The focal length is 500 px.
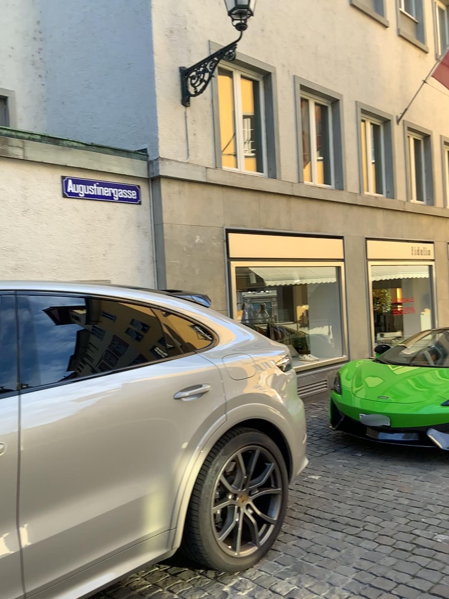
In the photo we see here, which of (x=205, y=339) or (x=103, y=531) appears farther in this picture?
(x=205, y=339)

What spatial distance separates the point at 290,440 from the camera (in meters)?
3.03

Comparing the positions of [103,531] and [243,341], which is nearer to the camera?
[103,531]

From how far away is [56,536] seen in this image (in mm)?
1952

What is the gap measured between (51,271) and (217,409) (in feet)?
9.10

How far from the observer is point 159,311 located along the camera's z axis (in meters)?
2.76

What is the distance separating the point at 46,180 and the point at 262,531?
11.9ft

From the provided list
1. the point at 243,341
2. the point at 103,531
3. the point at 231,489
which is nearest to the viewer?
the point at 103,531

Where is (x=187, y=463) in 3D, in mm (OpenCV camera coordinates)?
(-178, 831, 2438)

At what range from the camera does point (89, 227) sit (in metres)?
4.99

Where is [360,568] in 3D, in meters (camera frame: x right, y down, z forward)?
(0.72, 1.44, 2.62)

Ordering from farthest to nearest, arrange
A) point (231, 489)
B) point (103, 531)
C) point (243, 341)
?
point (243, 341), point (231, 489), point (103, 531)

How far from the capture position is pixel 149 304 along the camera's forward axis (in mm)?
2719

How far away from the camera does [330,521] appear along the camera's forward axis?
3201mm

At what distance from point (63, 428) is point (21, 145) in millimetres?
3393

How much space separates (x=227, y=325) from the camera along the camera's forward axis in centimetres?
304

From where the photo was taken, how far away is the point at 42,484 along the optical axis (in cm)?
194

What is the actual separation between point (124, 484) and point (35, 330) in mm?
780

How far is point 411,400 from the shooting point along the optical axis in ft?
14.8

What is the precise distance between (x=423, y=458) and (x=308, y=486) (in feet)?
4.25

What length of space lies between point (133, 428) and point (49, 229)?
9.92 ft

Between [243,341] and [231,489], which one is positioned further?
[243,341]

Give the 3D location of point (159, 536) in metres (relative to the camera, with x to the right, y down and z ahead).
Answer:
(-0.30, 1.14, 2.34)
